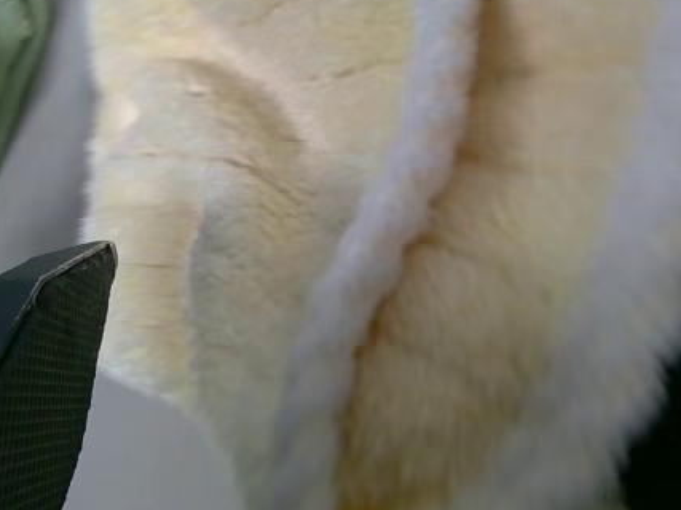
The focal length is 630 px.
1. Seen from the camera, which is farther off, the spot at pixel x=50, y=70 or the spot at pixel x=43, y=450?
The spot at pixel x=50, y=70.
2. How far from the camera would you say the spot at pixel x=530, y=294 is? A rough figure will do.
7 cm.
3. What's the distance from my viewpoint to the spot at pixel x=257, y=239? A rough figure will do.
10 cm.
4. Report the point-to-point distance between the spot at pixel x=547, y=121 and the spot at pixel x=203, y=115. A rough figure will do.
6 cm.
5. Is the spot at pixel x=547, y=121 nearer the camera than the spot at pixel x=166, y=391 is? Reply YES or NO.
YES.
